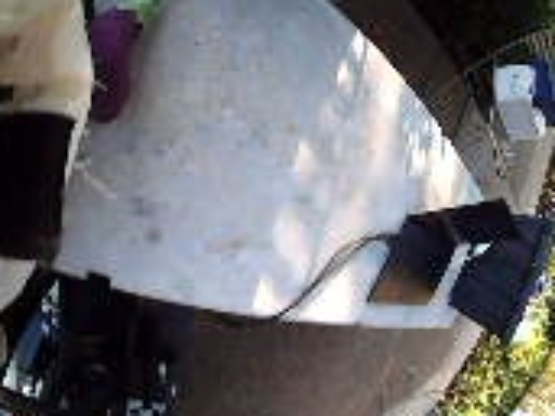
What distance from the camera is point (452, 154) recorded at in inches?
23.54

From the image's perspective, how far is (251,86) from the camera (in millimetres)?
352

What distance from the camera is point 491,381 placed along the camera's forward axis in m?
2.338

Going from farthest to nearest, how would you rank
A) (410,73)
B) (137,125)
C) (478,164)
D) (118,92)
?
(478,164)
(410,73)
(137,125)
(118,92)

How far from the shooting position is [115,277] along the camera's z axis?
0.340 metres

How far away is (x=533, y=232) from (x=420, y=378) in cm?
248.3

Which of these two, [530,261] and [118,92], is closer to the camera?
[118,92]

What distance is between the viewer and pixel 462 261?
0.776 metres

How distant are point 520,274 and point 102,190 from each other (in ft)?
3.602

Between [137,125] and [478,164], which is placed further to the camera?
[478,164]

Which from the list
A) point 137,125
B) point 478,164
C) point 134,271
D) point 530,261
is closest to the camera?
point 137,125

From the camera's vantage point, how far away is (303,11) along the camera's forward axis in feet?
1.154

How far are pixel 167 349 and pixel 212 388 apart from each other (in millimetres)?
685

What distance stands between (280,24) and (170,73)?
0.189m

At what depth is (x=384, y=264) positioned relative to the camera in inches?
22.10

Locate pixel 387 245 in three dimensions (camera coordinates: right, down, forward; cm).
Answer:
(27.0, 9.2, 55.5)

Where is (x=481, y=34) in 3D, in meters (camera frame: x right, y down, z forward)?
(1.162, -1.099, 0.945)

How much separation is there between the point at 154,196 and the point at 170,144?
0.076 metres

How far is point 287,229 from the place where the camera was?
1.421ft

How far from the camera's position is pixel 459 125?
50.71 inches

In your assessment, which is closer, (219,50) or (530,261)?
(219,50)

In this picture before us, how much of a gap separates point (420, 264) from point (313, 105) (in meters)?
0.536

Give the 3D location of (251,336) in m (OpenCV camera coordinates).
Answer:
(-0.136, 0.587, 1.052)
